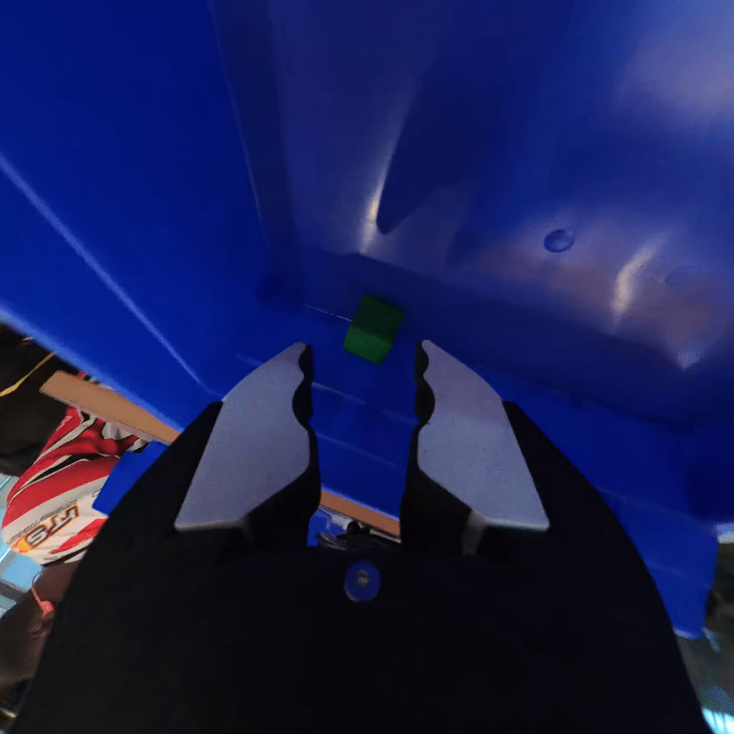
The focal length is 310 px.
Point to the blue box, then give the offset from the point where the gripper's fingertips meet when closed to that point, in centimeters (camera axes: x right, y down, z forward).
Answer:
(516, 119), offset (4.5, -6.4, -5.2)

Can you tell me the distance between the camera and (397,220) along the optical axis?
13.2cm

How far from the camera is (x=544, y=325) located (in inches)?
5.93

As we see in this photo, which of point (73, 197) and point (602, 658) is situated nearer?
point (602, 658)

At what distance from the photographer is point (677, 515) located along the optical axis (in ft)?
0.54

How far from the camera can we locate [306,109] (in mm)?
108

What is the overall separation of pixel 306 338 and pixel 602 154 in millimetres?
156

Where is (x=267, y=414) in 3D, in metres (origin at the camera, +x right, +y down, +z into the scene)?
(-0.028, 0.014, 0.087)

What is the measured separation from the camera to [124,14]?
0.251ft

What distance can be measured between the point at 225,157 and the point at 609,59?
12.4cm

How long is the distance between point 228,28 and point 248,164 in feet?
0.14

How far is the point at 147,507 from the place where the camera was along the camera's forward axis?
0.208ft

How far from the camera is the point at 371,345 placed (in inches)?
6.72

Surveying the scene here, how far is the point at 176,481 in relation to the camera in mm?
69

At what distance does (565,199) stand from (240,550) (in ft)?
0.45

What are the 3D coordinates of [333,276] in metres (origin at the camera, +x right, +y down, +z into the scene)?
(-0.019, -0.051, 0.174)

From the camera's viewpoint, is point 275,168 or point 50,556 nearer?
point 275,168
